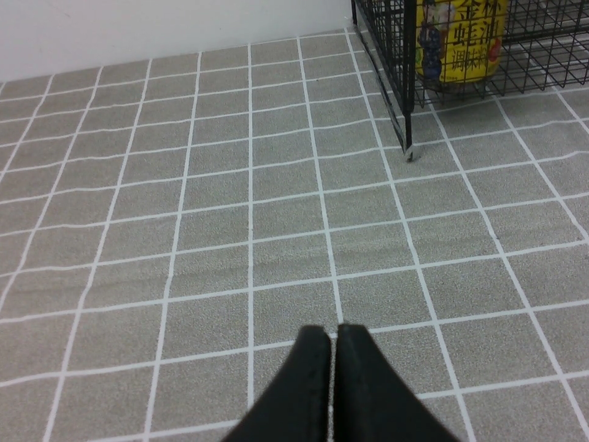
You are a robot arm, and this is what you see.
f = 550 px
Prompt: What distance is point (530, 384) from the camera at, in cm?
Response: Approx. 24.2 cm

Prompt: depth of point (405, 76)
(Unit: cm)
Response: Approx. 33.6 cm

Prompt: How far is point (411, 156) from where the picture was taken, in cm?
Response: Approx. 37.9 cm

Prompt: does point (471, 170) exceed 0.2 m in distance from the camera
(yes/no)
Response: Yes

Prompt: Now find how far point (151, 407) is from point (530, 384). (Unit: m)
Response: Approx. 0.172 m

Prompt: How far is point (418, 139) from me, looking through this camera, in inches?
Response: Approx. 15.5 in

